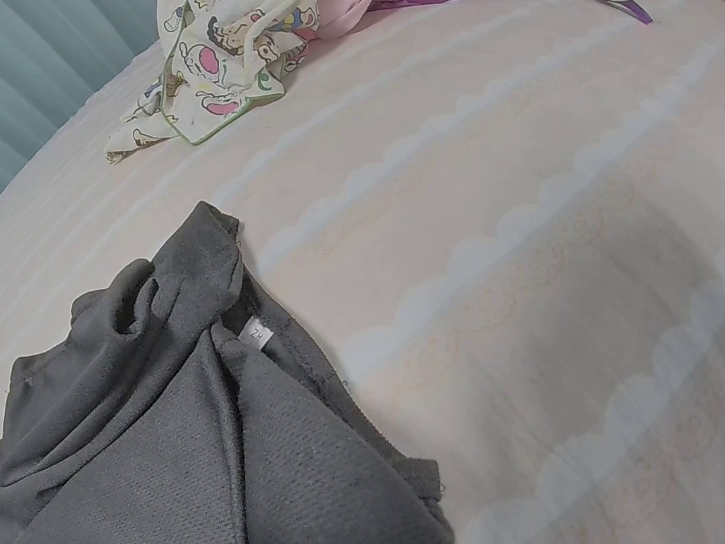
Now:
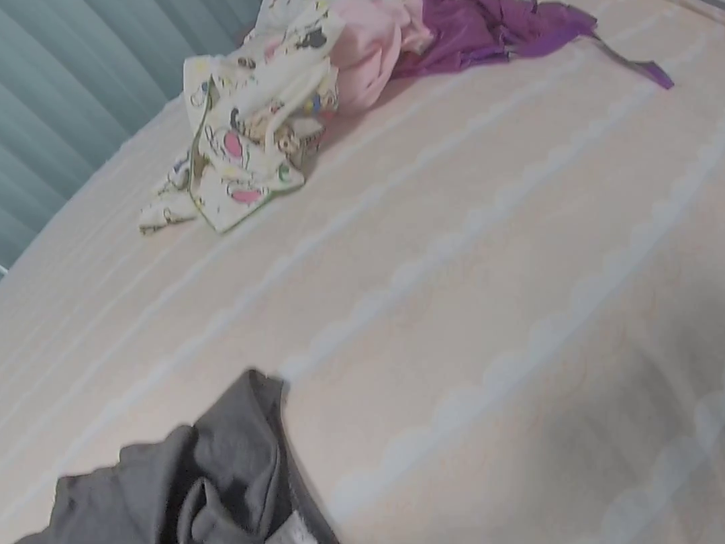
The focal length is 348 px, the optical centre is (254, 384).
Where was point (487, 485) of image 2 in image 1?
[520, 330]
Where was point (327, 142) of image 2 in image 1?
[307, 59]
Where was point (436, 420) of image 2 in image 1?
[451, 270]
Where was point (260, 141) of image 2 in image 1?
[239, 50]
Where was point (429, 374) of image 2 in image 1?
[436, 230]
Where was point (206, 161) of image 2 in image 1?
[180, 80]
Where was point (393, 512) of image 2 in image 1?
[415, 369]
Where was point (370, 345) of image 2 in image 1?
[367, 211]
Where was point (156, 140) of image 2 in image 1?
[125, 87]
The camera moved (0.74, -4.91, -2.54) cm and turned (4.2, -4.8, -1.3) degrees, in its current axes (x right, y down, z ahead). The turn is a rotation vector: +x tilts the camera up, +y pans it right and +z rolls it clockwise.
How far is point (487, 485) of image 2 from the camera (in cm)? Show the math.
Same point in image 1: (520, 330)
Lens distortion: too large to triangulate
Estimated depth ≈ 11.9 cm
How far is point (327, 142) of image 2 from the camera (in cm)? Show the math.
Same point in image 1: (307, 59)
Lens distortion: too large to triangulate
Estimated depth ≈ 29.1 cm
